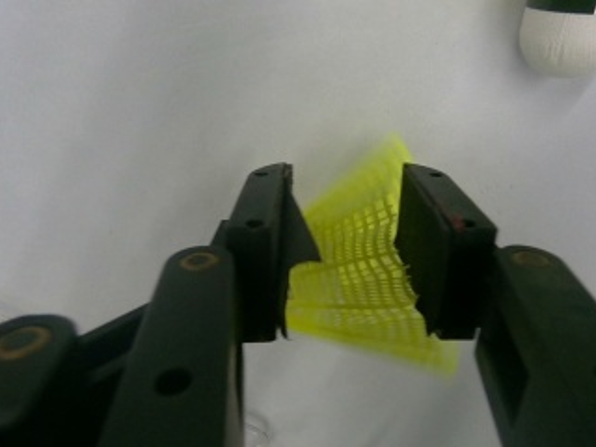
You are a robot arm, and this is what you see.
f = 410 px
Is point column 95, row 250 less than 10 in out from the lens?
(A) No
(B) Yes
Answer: (B)
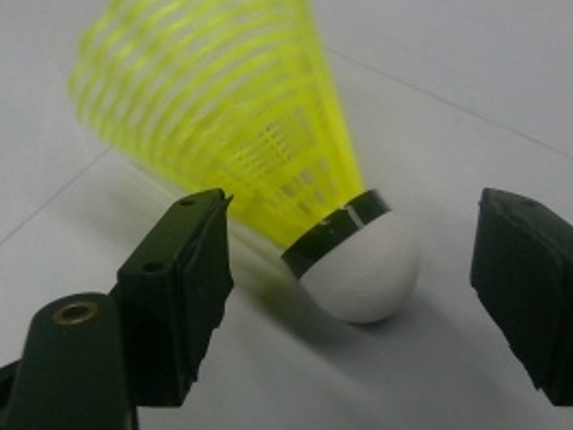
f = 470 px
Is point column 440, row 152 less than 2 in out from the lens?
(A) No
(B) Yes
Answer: (A)
